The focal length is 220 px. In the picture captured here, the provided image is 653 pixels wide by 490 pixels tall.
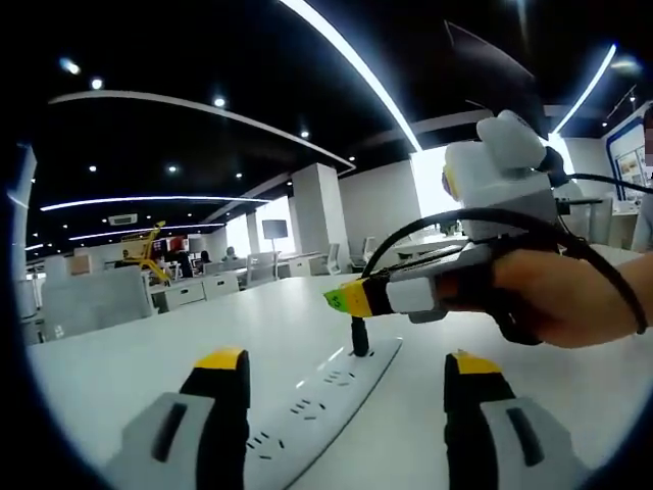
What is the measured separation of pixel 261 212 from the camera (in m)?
6.127

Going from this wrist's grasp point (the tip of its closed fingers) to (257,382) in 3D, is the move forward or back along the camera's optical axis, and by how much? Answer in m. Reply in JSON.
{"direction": "forward", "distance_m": 0.039}

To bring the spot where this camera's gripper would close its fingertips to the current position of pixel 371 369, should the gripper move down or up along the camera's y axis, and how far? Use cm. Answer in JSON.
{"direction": "down", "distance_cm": 5.4}

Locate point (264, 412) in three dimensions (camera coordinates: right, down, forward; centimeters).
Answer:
(-5.9, 12.1, 12.0)

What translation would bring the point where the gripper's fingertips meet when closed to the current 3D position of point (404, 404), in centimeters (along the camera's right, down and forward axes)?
(4.5, 5.6, -0.7)

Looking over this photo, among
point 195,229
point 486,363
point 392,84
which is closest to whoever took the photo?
point 486,363

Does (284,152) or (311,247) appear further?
(311,247)

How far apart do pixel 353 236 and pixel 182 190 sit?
14.885 ft

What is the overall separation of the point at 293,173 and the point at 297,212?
1.146 metres

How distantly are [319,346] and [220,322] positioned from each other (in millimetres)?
258

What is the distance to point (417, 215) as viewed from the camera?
4.597 meters

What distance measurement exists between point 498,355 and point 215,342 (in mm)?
356

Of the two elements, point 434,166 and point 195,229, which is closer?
point 434,166

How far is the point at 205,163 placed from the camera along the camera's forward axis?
10.860 feet

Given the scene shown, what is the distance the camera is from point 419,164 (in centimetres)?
430.9

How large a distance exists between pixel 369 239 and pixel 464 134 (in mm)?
3047

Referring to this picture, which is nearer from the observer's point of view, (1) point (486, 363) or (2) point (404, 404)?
(1) point (486, 363)

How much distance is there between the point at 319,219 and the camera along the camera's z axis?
425.4cm

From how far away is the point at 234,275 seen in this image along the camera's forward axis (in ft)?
6.752

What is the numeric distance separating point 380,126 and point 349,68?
163.6 cm

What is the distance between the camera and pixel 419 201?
4459 millimetres

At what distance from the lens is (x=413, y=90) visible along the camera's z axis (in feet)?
7.732

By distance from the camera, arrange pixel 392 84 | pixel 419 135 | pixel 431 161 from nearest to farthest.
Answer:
pixel 392 84 < pixel 419 135 < pixel 431 161

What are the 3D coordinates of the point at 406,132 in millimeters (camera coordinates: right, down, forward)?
(1060, -2003, 3145)

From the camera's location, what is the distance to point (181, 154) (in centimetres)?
267.4

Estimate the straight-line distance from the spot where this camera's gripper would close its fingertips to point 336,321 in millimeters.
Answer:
203

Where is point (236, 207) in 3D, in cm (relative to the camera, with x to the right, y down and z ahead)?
(-308.7, -124.4, 558.3)
